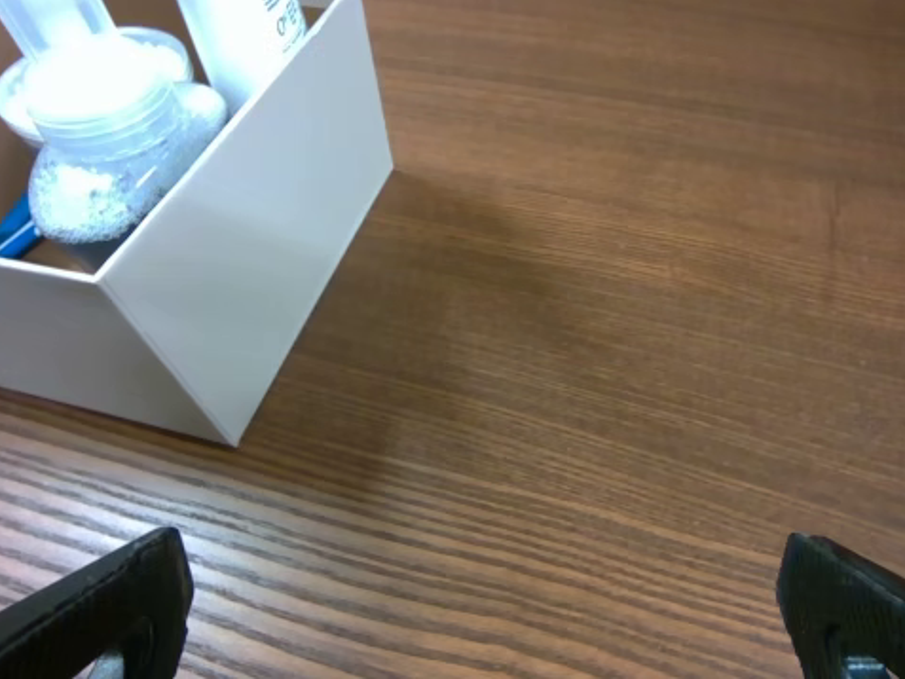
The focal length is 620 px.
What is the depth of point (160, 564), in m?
0.086
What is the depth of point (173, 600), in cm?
9.0
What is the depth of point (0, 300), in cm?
19.2
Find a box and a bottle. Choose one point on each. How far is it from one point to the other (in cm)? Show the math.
Box: pixel (150, 340), depth ≈ 19.0 cm
Bottle: pixel (129, 126), depth ≈ 18.8 cm
Offset in the image plane ≈ 6.6 cm
Depth offset = 19.0 - 18.8 = 0.2 cm
Straight-line distance = √(offset in the image plane² + depth offset²) = √(6.6² + 0.2²) = 6.6 cm
